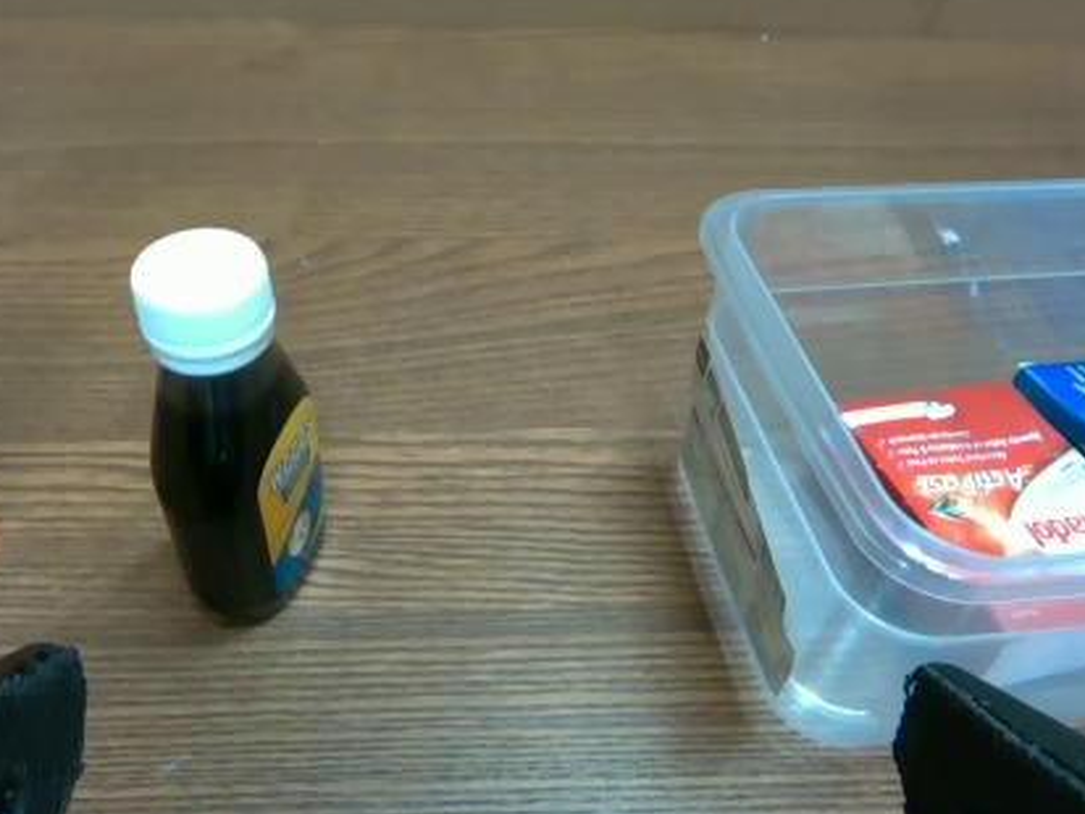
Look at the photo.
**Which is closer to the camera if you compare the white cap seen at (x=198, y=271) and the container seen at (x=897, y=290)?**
The white cap, I think.

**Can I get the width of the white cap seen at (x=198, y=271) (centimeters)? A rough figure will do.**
The white cap seen at (x=198, y=271): about 3 cm.

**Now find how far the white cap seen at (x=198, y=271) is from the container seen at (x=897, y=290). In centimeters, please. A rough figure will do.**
It's about 22 cm.

